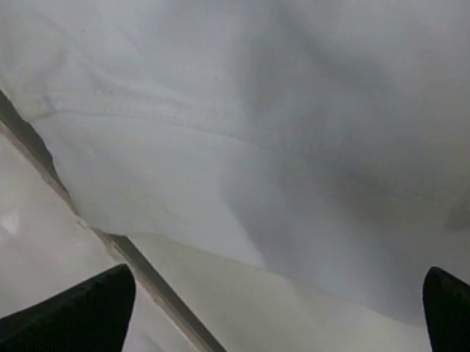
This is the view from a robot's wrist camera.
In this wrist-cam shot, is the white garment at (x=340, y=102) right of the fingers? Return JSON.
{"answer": true}
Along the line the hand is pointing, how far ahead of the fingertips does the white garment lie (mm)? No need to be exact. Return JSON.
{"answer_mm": 38}
